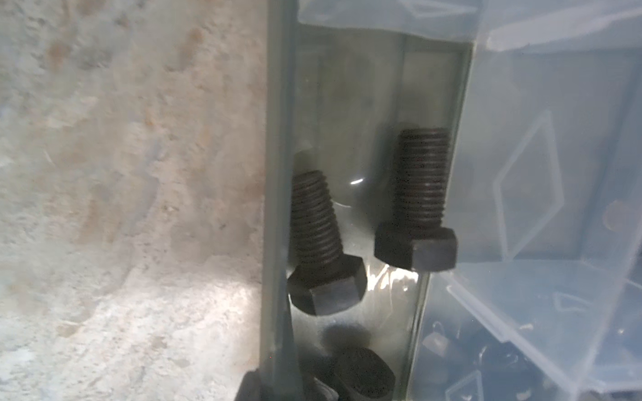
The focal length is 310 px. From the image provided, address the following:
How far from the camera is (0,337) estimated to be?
9.7cm

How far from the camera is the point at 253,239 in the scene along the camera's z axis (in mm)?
110

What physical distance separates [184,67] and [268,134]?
3.2cm

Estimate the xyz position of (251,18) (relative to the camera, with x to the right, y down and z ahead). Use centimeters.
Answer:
(-2.2, -5.1, 9.1)

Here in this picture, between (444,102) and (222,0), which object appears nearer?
(222,0)

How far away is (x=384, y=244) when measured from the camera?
0.393 ft

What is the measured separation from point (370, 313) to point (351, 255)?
0.033m

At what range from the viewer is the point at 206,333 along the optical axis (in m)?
0.116

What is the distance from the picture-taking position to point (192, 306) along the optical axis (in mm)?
112

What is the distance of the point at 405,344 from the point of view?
0.144 meters

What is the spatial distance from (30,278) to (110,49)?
0.267 ft

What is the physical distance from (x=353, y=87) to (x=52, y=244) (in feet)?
0.385

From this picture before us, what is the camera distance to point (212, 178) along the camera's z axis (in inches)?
3.96

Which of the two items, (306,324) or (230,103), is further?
(306,324)

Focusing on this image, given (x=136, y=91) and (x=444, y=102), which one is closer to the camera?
(x=136, y=91)

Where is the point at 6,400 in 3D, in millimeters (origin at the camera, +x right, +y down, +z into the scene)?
(-130, 78, 104)

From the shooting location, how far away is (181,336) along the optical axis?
0.114m

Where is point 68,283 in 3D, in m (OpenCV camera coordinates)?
(-0.093, 0.028, 0.098)

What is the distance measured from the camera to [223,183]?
10.2cm

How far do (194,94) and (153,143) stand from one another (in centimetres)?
2.0
